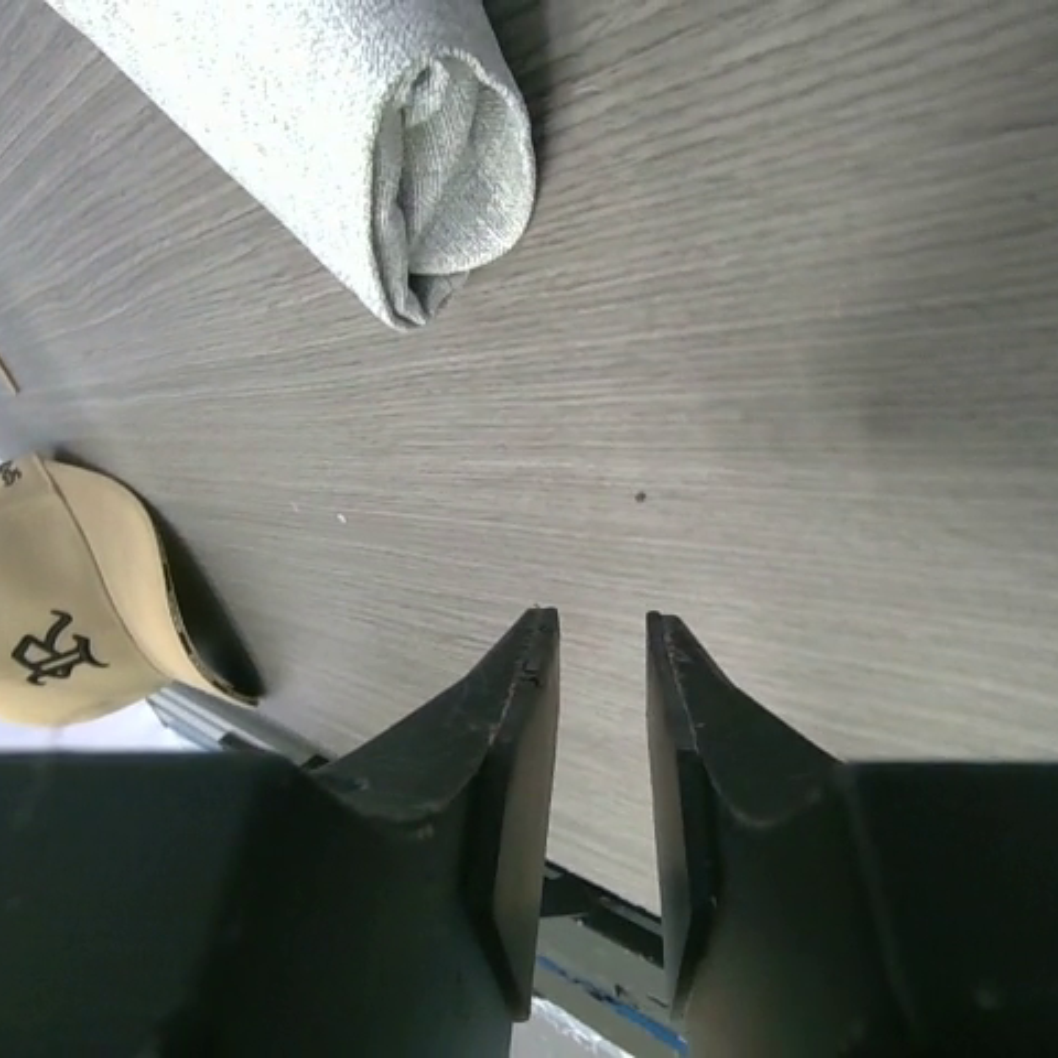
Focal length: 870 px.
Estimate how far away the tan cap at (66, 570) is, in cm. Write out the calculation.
Real size ≈ 15.9 cm
Endpoints: (55, 462), (83, 718)
Size in pixels = √((83 − 55)² + (718 − 462)²) = 258 px
Depth = focal length × real size / size in pixels = 870 × 15.9 / 258 = 53.6 cm
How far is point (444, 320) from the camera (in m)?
0.213
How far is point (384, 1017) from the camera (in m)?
0.051
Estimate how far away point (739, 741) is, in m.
0.088
